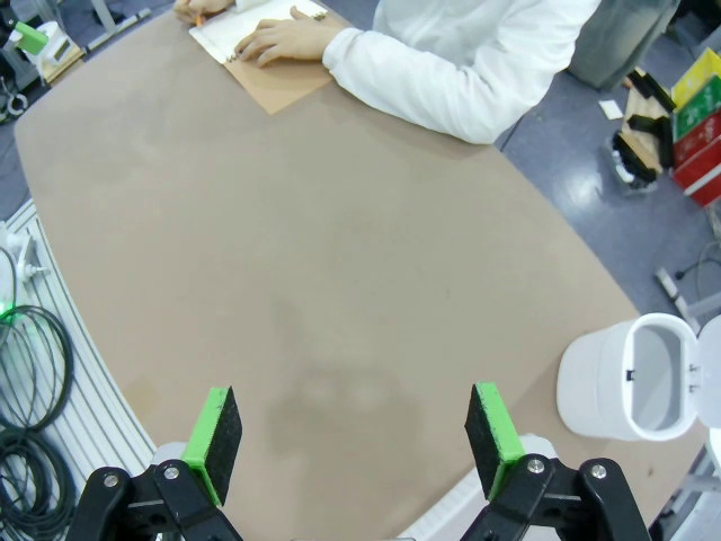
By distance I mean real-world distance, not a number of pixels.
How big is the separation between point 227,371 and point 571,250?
0.472 metres

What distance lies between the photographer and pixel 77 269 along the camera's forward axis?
46.0 cm

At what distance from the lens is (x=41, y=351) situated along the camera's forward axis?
0.555 m

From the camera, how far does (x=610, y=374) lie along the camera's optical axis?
0.352 metres

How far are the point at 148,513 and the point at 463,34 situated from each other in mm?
679

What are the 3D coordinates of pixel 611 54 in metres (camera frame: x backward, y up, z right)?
(-1.514, 1.101, 1.225)

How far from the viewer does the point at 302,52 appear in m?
0.534

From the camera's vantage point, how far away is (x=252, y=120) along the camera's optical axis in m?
0.537

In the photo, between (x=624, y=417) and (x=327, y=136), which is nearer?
(x=624, y=417)

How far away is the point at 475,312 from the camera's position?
480 millimetres

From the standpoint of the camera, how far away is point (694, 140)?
1519 millimetres

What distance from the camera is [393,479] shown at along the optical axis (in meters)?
0.421

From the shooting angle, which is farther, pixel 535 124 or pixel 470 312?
pixel 535 124

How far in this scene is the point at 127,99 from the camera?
1.773 ft

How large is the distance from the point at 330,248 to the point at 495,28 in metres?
0.406

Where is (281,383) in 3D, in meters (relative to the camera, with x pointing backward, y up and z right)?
(-0.443, -0.116, -0.089)

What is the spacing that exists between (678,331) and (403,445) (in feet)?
1.111

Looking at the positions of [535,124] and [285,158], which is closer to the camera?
[285,158]

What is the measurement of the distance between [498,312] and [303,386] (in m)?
0.248

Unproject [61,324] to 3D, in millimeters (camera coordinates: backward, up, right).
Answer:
(-571, -76, -516)

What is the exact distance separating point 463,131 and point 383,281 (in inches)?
9.11

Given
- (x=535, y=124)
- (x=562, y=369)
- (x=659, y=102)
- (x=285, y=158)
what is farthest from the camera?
(x=659, y=102)

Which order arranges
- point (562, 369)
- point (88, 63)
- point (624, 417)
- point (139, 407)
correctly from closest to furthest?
point (624, 417), point (139, 407), point (562, 369), point (88, 63)
